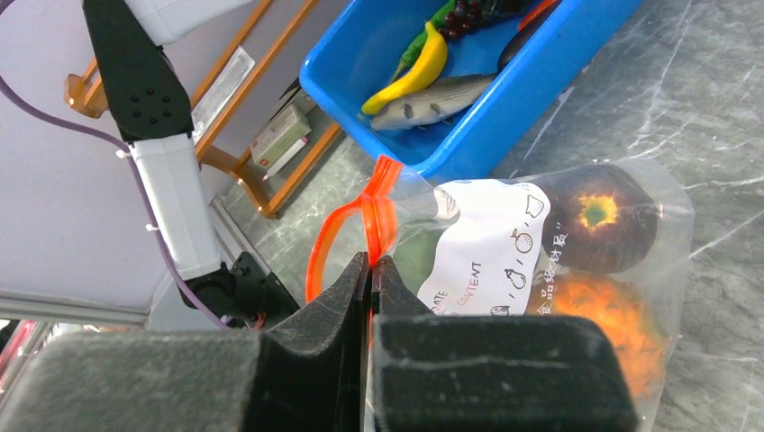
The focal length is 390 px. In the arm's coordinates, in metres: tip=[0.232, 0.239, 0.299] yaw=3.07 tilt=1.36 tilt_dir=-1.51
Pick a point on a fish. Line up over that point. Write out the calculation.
Fish: at (431, 105)
Spot straight below the gripper: (552, 346)
Error right in the picture ~ -0.085 m
Error up in the picture ~ 0.295 m
Picture right, in the arm's axes = (cos(yaw), sin(yaw)) = (cos(3.07), sin(3.07)) = (-0.997, 0.072)
Picture up, in the arm's axes = (-sin(yaw), cos(yaw)) = (-0.072, -0.997)
Move = error right * picture right + error up * picture up = -0.085 * (-0.997, 0.072) + 0.295 * (-0.072, -0.997) = (0.064, -0.300) m
New position = tip + move = (0.232, 0.239) + (0.064, -0.300) = (0.296, -0.061) m
Distance to move = sqrt(0.064**2 + (-0.300)**2) = 0.307 m
Lined up already (within 0.02 m)? 0.307 >= 0.02, so no
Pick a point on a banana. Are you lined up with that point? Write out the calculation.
Banana: at (414, 81)
Spot straight below the gripper: (552, 346)
Error right in the picture ~ -0.111 m
Error up in the picture ~ 0.355 m
Picture right, in the arm's axes = (cos(yaw), sin(yaw)) = (cos(3.07), sin(3.07)) = (-0.997, 0.072)
Picture up, in the arm's axes = (-sin(yaw), cos(yaw)) = (-0.072, -0.997)
Move = error right * picture right + error up * picture up = -0.111 * (-0.997, 0.072) + 0.355 * (-0.072, -0.997) = (0.085, -0.362) m
New position = tip + move = (0.232, 0.239) + (0.085, -0.362) = (0.317, -0.123) m
Distance to move = sqrt(0.085**2 + (-0.362)**2) = 0.372 m
Lined up (within 0.02 m)? 0.372 >= 0.02, so no
